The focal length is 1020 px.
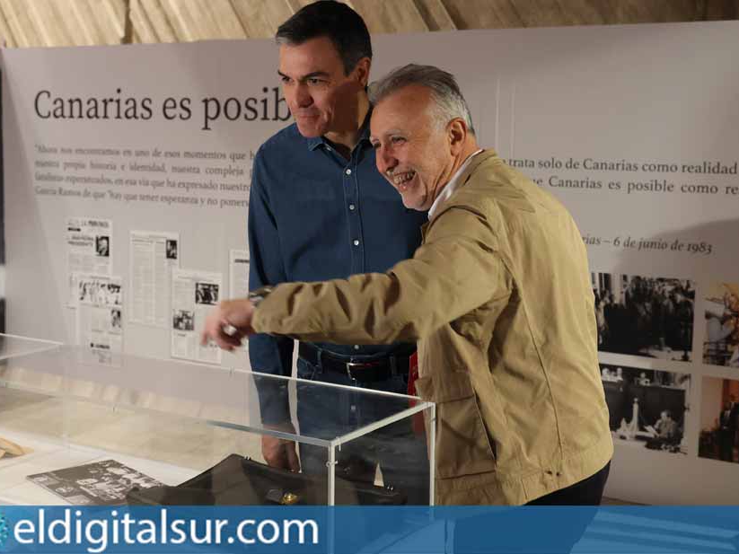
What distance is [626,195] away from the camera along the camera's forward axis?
4344 mm

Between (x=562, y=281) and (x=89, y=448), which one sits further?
(x=89, y=448)

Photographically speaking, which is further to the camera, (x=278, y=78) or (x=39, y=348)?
(x=278, y=78)

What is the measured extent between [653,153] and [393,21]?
1.91m

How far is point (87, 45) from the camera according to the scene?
6.39m

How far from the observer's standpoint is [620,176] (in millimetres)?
4351

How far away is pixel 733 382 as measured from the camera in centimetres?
421

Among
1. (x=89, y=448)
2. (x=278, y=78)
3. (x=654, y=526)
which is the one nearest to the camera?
(x=89, y=448)

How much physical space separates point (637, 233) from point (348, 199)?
212cm

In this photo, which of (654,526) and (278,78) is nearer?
(654,526)

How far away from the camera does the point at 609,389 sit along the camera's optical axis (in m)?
4.45

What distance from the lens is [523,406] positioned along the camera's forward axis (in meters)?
1.73

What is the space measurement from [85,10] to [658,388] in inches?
175

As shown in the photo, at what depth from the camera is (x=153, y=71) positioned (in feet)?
18.3

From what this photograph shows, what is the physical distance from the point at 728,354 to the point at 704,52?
1.23m

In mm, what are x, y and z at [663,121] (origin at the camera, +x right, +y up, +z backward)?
(1214, 643, -4256)

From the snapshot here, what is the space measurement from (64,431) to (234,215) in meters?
3.15

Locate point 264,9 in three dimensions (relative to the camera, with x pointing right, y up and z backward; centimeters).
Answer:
(-62, 157, -594)

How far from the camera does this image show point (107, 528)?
1.88 metres

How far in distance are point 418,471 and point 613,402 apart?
2.81 meters

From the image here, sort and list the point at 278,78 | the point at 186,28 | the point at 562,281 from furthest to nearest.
the point at 186,28, the point at 278,78, the point at 562,281

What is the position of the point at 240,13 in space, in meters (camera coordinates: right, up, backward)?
(-0.78, 1.58, -6.06)

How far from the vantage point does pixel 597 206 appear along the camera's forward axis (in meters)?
4.41
